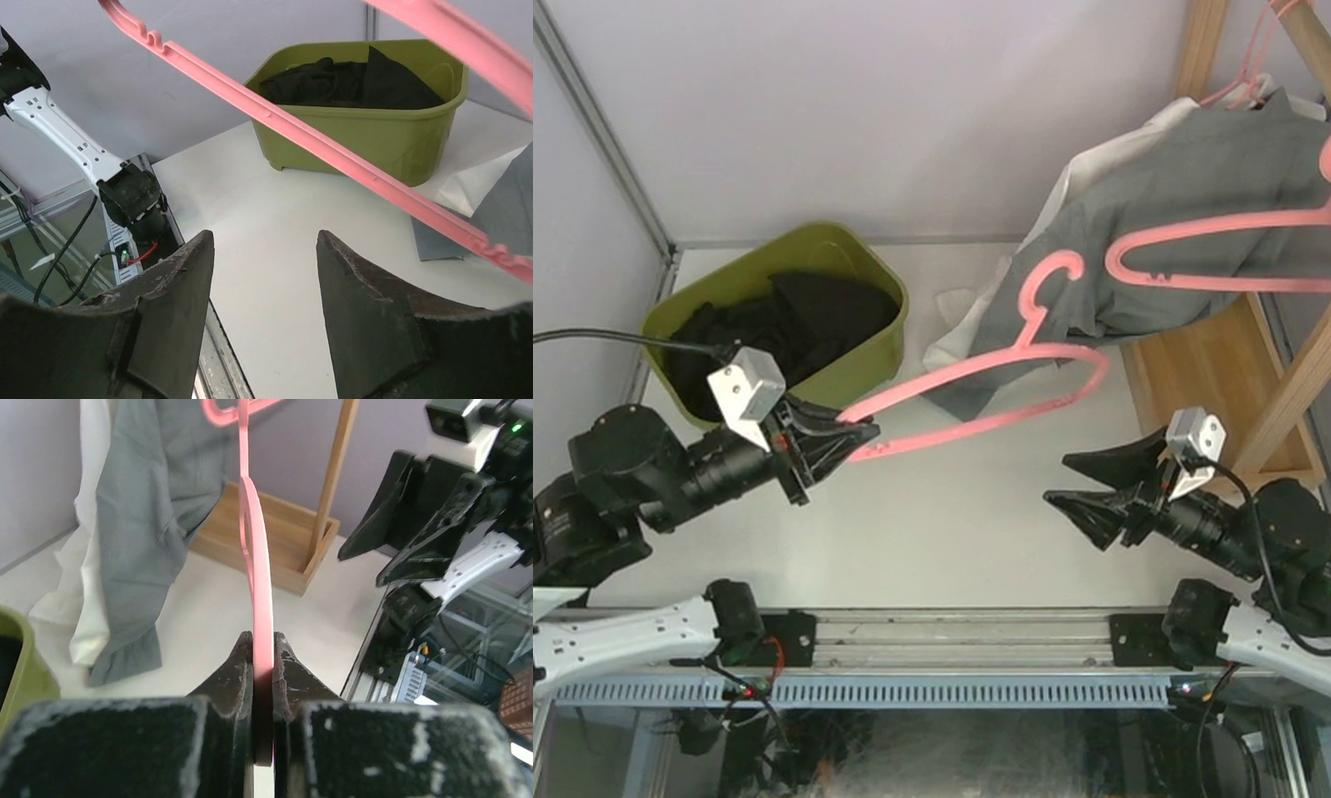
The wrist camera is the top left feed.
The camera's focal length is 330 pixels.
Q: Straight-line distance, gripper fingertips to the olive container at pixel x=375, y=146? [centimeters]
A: 43.1 centimeters
